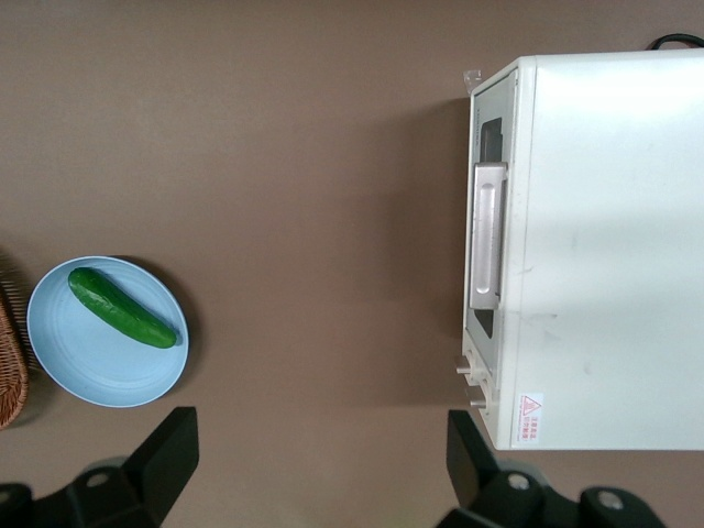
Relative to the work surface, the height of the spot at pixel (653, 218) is 20.7 cm.
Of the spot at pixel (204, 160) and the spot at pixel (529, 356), the spot at pixel (529, 356) is higher.
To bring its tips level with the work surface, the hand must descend 42.6 cm.
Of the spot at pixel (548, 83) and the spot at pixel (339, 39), the spot at pixel (548, 83) is higher.
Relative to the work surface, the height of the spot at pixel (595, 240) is 20.6 cm.
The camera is 56.4 cm above the work surface.
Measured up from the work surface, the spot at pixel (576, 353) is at 20.5 cm.
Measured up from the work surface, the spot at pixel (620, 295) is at 20.6 cm.
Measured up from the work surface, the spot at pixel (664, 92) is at 20.7 cm.
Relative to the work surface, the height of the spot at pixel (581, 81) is 20.7 cm.
